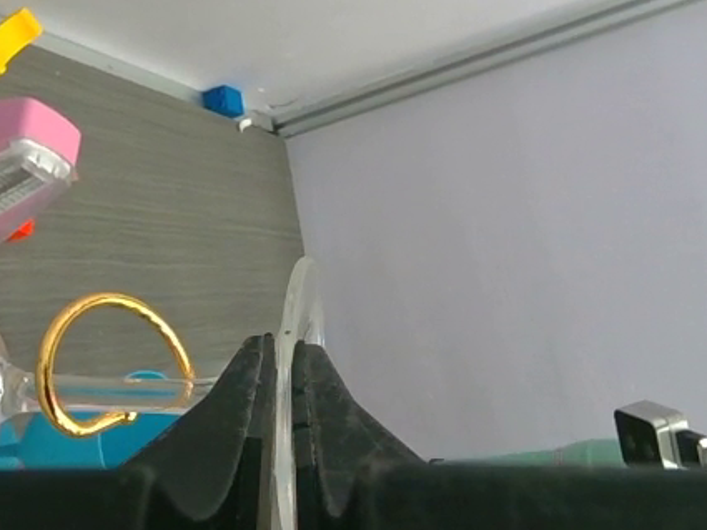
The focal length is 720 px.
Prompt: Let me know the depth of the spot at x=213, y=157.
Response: 86.5 centimeters

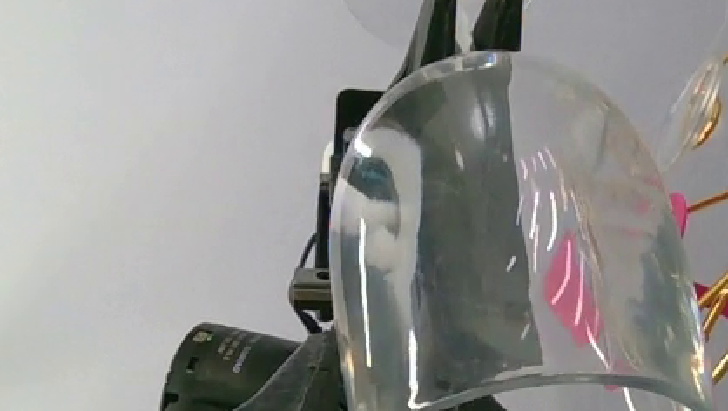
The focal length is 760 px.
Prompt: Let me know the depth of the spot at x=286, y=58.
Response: 67.0 centimeters

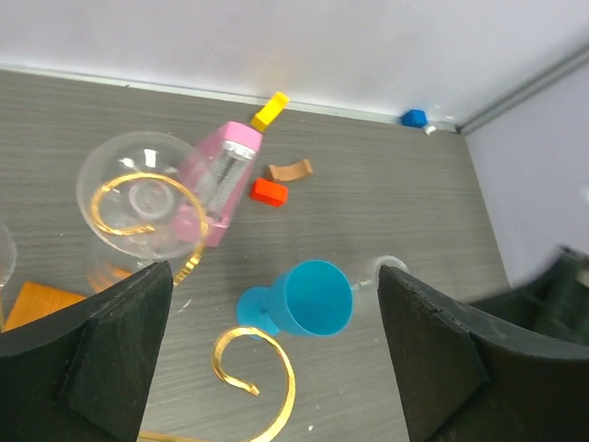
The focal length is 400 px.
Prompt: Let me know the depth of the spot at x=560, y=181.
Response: 78.6 centimeters

